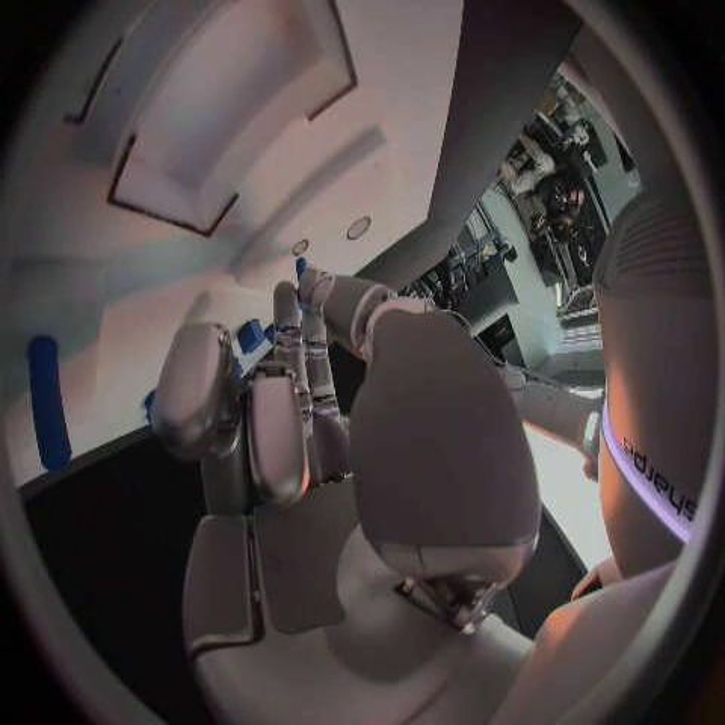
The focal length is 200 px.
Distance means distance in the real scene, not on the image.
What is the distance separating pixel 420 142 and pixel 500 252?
1651 millimetres

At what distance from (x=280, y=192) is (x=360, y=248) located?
11.8cm

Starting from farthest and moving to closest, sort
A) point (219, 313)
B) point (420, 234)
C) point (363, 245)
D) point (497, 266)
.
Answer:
point (497, 266) > point (420, 234) > point (363, 245) > point (219, 313)

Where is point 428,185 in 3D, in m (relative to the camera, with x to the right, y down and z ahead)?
(0.066, -0.129, 0.154)

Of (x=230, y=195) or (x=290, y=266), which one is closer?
(x=230, y=195)

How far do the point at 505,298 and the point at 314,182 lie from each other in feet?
5.456

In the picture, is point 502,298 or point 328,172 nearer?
point 328,172

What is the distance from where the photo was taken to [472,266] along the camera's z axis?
1.331 m

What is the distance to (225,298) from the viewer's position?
0.124 meters

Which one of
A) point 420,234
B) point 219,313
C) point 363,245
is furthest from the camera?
point 420,234

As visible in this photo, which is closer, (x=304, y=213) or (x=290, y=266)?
(x=304, y=213)

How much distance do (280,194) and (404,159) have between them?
0.085m

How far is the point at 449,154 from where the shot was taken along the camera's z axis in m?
0.126

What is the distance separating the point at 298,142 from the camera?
0.207 feet

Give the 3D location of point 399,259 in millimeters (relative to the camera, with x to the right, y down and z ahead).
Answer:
(71, -136, 320)

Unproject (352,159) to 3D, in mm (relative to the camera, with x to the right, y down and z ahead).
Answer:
(-2, -86, 88)

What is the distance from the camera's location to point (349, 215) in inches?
5.17

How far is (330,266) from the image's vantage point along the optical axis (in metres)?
0.187

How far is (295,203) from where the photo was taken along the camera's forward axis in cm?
9.3

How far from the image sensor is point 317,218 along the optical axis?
11.3 cm

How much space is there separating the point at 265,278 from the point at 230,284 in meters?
0.026

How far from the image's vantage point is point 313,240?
0.434 feet

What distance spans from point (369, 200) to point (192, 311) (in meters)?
0.138
